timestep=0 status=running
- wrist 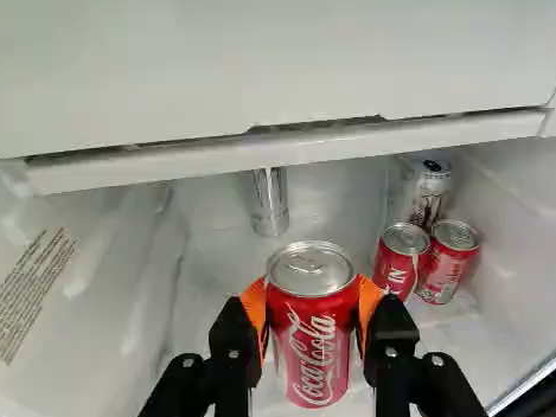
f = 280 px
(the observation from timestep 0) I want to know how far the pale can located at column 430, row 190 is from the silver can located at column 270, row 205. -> 9 inches
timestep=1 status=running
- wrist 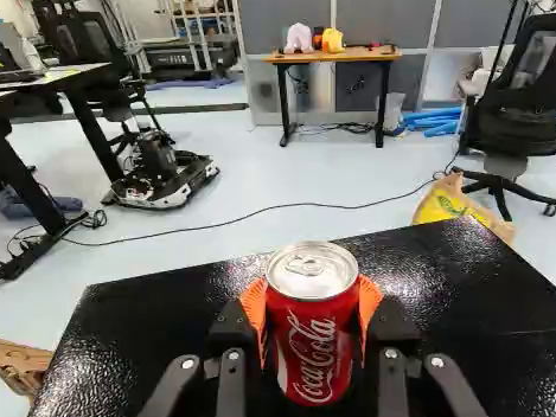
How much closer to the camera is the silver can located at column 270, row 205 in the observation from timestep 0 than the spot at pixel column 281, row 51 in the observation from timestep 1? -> 82 inches
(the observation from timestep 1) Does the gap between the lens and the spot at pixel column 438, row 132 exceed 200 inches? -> No
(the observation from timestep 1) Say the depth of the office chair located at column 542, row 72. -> 46 inches
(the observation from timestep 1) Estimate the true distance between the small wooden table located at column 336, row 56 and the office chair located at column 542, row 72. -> 54 inches
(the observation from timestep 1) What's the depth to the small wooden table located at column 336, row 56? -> 87 inches
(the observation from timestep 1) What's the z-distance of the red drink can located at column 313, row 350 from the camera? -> 6 inches
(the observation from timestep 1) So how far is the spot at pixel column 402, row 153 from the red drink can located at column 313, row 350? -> 99 inches
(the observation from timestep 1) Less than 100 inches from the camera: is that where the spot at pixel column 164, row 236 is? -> Yes
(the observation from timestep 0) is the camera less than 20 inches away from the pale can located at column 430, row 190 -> Yes
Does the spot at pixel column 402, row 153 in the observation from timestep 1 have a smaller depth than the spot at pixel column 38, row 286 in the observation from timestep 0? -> No
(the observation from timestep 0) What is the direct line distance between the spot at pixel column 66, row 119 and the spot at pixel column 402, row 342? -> 7 inches
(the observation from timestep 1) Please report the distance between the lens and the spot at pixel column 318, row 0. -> 95 inches
